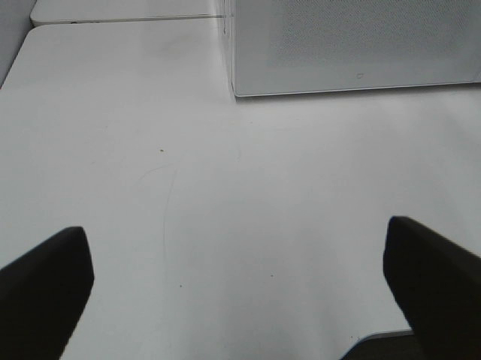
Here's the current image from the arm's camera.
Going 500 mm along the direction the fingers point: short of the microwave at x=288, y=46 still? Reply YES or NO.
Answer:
NO
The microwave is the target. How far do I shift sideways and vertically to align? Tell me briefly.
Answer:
Go 69 mm to the right and 43 mm up.
